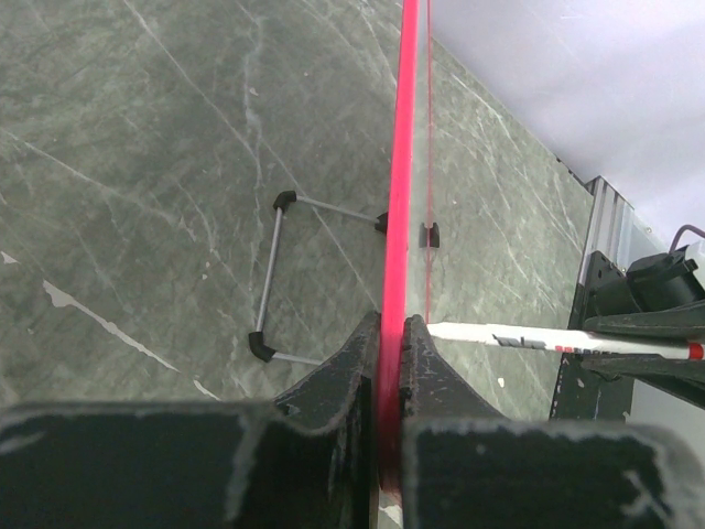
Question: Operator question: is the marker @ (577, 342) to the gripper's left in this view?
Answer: No.

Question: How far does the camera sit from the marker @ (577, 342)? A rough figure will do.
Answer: 215 millimetres.

